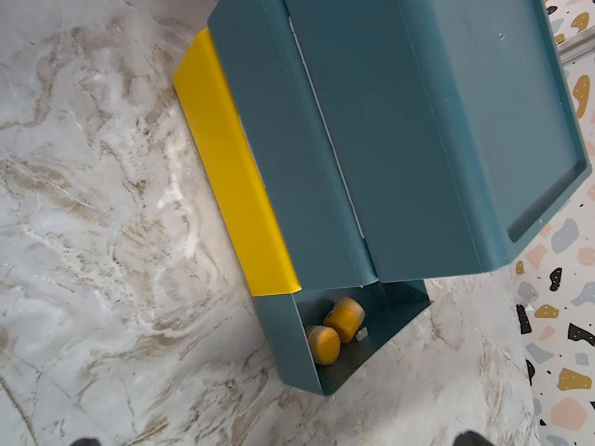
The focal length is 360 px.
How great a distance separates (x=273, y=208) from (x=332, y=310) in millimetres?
151

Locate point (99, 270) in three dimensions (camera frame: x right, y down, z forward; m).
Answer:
(-0.151, 0.034, 0.264)

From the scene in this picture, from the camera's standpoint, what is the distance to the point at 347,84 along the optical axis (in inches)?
7.90

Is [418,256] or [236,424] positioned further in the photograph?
[236,424]

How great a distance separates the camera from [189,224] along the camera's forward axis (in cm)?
31.6

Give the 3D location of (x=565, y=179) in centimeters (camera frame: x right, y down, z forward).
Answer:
(18.2, -2.7, 25.9)

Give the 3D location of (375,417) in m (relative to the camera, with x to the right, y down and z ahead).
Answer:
(0.089, 0.213, 0.407)

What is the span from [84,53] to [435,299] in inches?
19.60

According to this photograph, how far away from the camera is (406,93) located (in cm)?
17.9

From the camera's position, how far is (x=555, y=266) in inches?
27.44

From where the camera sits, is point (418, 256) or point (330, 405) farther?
point (330, 405)

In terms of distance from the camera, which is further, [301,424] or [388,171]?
[301,424]

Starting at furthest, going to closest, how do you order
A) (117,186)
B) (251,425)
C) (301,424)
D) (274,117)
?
(301,424) → (251,425) → (117,186) → (274,117)

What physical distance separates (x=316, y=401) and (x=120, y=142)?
29.6cm

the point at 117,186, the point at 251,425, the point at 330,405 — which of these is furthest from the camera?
the point at 330,405

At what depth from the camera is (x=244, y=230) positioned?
30.8 cm

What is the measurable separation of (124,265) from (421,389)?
39.8 cm

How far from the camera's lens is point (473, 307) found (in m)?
0.59

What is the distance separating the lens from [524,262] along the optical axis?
73.5 cm

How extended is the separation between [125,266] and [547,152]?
307 mm

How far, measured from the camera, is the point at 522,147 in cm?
21.6

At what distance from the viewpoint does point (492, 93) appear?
201 millimetres

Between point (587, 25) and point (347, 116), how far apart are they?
65.6 centimetres
